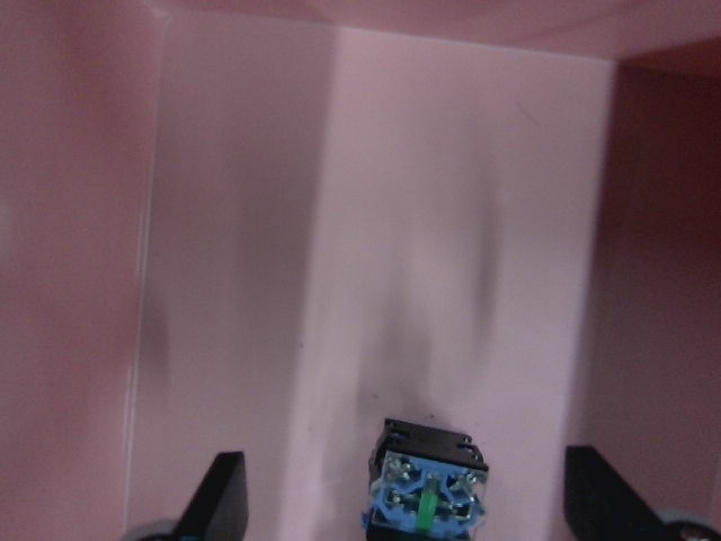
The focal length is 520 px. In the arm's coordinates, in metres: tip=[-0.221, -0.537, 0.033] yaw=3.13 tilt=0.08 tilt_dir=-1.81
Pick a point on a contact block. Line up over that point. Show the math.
Contact block: pixel (428, 490)
Going straight down, the gripper lands at: (400, 456)
Error right in the image ~ 0.008 m
Error up in the image ~ -0.011 m
Image right, in the arm's axes = (cos(yaw), sin(yaw)) = (cos(3.13), sin(3.13)) = (-1.000, 0.012)
Image up, in the arm's axes = (-sin(yaw), cos(yaw)) = (-0.012, -1.000)
Move = error right * image right + error up * image up = 0.008 * (-1.000, 0.012) + (-0.011) * (-0.012, -1.000) = (-0.008, 0.011) m
Target = tip + move = (-0.221, -0.537) + (-0.008, 0.011) = (-0.229, -0.526) m
Length of the move = sqrt((-0.008)**2 + 0.011**2) = 0.014 m
Already lined up (within 0.02 m)? 0.014 < 0.02, so yes
